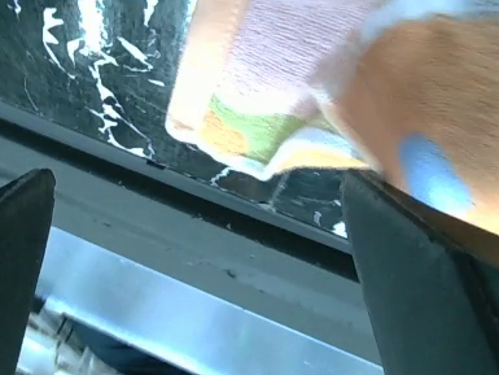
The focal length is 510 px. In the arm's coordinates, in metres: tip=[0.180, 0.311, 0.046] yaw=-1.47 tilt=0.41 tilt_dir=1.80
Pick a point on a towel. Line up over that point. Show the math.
Towel: pixel (402, 17)
Where the gripper would land: (240, 88)
Error right in the picture ≈ 0.040 m
Error up in the picture ≈ 0.048 m
Picture right, in the arm's axes = (cos(yaw), sin(yaw)) = (cos(-1.47), sin(-1.47)) = (0.101, -0.995)
Picture up, in the arm's axes = (-sin(yaw), cos(yaw)) = (0.995, 0.101)
Move = error right · picture right + error up · picture up = 0.040 · (0.101, -0.995) + 0.048 · (0.995, 0.101) = (0.052, -0.035) m
Target = tip + move = (0.180, 0.311) + (0.052, -0.035) = (0.232, 0.276) m
Distance to move = √(0.052² + (-0.035)²) = 0.063 m
Already lined up (within 0.02 m)? 0.063 ≥ 0.02, so no
